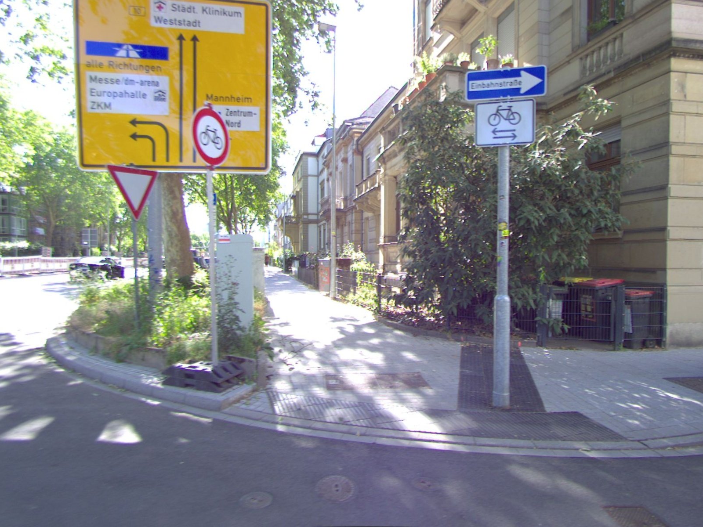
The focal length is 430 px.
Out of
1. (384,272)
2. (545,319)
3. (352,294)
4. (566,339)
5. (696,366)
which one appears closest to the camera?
(696,366)

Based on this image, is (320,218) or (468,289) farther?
(320,218)

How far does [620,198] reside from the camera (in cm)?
788

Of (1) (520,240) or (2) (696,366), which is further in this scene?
(1) (520,240)

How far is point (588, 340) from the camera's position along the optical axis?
7.34m

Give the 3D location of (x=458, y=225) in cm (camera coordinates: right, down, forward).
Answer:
(202, -69, 810)

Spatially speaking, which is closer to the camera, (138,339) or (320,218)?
(138,339)

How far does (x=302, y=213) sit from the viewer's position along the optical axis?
44.4 m

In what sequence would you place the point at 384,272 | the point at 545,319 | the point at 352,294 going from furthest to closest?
the point at 384,272, the point at 352,294, the point at 545,319

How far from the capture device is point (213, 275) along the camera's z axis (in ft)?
17.8

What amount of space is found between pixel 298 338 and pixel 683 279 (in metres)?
6.55

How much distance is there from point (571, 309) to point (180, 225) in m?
9.37

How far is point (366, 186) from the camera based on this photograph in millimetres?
23029

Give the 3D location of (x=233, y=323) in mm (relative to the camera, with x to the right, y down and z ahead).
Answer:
(-1627, 789, 6035)

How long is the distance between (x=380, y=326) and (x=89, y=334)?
15.8ft

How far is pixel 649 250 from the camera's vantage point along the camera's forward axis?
7.28 meters

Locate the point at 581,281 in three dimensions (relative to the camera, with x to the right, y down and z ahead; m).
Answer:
(4.12, 0.31, 7.61)

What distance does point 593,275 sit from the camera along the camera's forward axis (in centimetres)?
827

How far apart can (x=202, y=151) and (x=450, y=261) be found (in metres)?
4.11

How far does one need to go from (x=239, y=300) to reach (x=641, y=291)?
6375 mm

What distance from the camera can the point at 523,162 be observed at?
20.2ft

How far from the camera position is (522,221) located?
6207mm

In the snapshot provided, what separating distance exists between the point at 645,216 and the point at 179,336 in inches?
304
